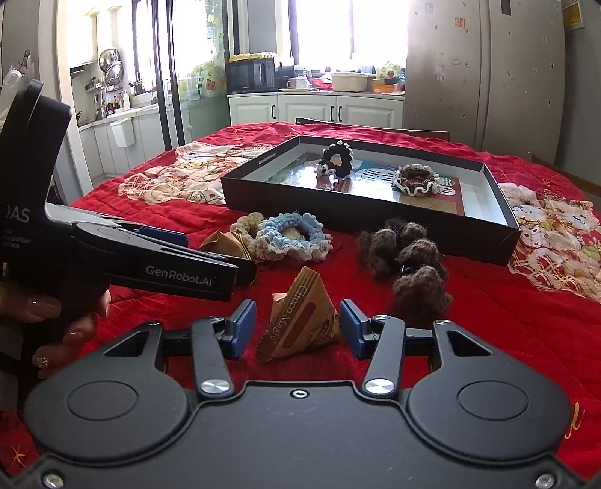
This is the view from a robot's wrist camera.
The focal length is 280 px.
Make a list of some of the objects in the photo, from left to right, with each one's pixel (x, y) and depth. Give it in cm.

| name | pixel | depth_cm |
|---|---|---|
| white kitchen cabinet | [87, 136] | 266.4 |
| white kitchen cabinet | [103, 142] | 271.9 |
| white kitchen cabinet | [120, 161] | 272.3 |
| white kitchen cabinet | [135, 154] | 254.3 |
| white kitchen cabinet | [150, 124] | 223.8 |
| brown triangular snack packet | [228, 244] | 20.7 |
| cream scrunchie | [246, 227] | 26.2 |
| black microwave | [251, 75] | 186.9 |
| white kitchen cabinet | [257, 108] | 197.7 |
| blue and white scrunchie | [272, 245] | 22.3 |
| black shallow box | [280, 179] | 38.3 |
| white mug | [298, 82] | 185.5 |
| brown triangular snack packet | [304, 318] | 14.7 |
| white kitchen cabinet | [322, 108] | 178.8 |
| white kitchen cabinet | [374, 112] | 166.1 |
| brown fuzzy scrunchie | [402, 248] | 20.7 |

